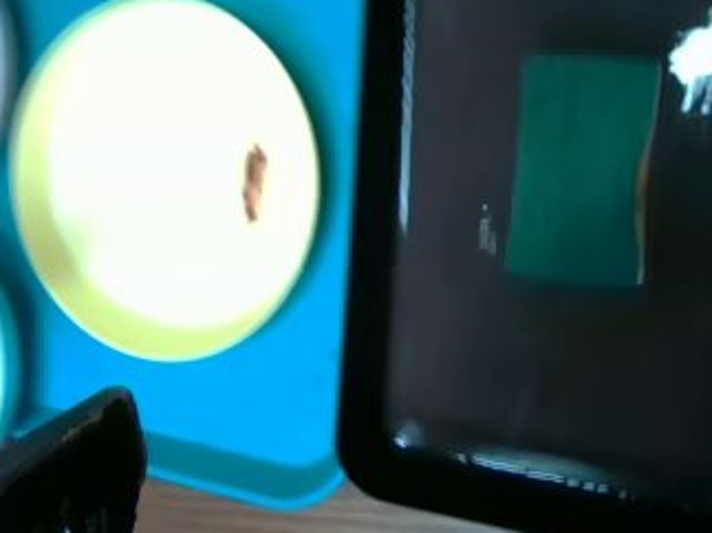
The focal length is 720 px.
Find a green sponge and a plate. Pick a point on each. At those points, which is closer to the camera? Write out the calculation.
Green sponge: pixel (589, 95), depth ≈ 28.7 cm
Plate: pixel (164, 150), depth ≈ 37.8 cm
Compare the depths: 28.7 < 37.8
Closer to the camera: green sponge
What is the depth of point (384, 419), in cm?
34.5
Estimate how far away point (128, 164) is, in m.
0.386
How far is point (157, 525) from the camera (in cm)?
39.4
